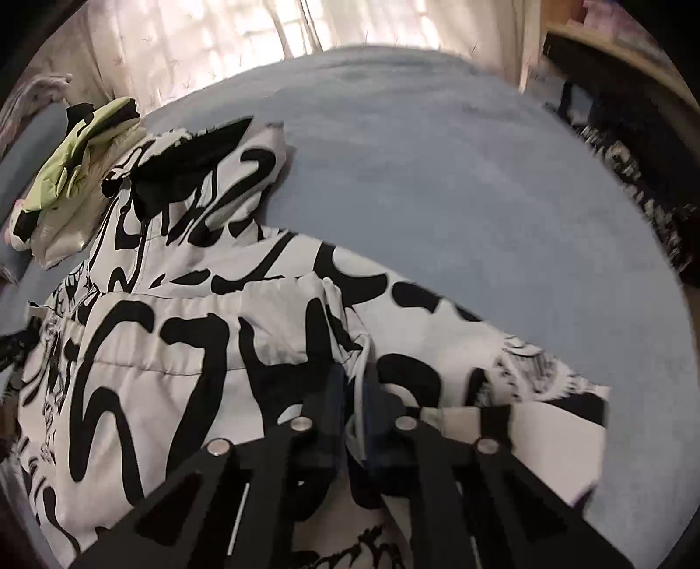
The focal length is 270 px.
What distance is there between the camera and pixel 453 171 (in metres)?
0.21

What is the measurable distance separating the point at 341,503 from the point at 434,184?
22.4cm

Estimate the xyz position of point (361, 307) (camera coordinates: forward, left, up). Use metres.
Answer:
(0.148, -0.006, -0.003)

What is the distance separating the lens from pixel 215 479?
1.94 inches

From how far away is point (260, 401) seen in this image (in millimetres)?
126

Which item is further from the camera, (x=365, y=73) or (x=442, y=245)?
(x=365, y=73)

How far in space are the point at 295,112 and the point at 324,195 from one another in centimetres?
22.8

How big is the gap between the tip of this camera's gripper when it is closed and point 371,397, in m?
0.04

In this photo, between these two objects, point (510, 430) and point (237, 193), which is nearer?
point (510, 430)

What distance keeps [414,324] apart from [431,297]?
0.02 m

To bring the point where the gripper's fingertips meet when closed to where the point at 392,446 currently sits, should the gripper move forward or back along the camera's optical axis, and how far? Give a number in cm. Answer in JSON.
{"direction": "back", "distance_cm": 5.9}

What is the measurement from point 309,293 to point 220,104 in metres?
0.58

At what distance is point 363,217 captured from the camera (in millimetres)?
186

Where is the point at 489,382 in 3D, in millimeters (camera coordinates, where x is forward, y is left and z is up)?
(112, -66, -38)

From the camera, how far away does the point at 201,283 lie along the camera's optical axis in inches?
6.53

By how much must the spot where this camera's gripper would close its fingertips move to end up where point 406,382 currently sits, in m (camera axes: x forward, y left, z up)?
(-0.009, -0.025, -0.001)

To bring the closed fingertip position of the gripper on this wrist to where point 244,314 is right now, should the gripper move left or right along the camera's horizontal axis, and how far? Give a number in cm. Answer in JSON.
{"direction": "left", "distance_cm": 6.0}

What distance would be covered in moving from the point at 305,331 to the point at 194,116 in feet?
2.01

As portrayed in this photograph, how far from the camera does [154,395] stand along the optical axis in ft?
0.41

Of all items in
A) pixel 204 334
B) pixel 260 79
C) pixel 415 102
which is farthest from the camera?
pixel 260 79

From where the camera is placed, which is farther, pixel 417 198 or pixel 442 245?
pixel 417 198

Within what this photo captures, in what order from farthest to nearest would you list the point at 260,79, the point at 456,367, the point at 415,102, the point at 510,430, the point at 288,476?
the point at 260,79
the point at 415,102
the point at 456,367
the point at 510,430
the point at 288,476

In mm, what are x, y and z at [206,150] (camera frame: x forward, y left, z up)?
(217, 150, 158)

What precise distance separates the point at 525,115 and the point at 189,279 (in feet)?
1.62

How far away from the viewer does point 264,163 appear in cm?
20.7

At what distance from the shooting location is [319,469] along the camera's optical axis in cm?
6.2

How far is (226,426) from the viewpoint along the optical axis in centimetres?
12.1
